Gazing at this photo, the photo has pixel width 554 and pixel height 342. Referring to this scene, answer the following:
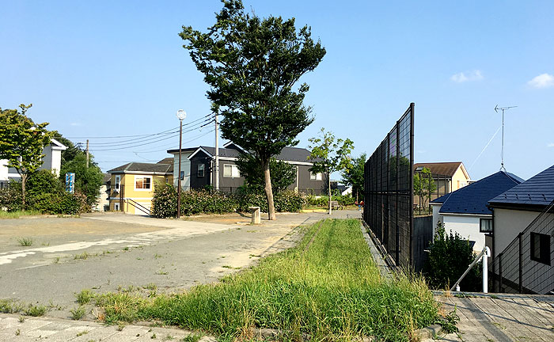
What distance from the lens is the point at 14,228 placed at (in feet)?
51.3

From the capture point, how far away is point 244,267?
8.10 m

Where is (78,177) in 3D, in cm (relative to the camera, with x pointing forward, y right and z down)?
(3578, -1826, 62)

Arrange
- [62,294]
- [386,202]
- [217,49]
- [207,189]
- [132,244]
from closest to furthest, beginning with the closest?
[62,294] < [386,202] < [132,244] < [217,49] < [207,189]

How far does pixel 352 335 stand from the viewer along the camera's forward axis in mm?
3637

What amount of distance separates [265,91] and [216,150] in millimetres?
9122

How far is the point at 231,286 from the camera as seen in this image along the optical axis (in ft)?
17.2

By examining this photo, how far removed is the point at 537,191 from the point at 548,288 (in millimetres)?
3024

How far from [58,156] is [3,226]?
537 inches

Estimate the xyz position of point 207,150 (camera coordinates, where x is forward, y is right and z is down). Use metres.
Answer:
(35.78, -6.38, -1.86)

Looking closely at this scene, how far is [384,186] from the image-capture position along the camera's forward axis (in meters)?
10.3

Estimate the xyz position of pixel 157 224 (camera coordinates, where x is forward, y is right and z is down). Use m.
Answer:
(18.98, -5.86, 2.61)

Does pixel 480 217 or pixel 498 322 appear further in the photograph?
pixel 480 217

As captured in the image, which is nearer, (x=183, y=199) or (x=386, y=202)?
(x=386, y=202)

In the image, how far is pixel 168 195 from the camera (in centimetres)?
2266

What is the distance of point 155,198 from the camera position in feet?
76.4

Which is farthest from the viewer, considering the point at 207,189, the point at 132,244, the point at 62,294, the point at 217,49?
the point at 207,189

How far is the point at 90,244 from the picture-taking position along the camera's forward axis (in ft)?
38.5

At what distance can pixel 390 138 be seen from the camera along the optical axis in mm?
8867

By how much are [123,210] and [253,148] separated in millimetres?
19431

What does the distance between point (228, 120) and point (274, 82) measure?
129 inches

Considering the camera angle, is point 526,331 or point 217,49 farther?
point 217,49

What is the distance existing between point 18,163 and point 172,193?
8358 millimetres
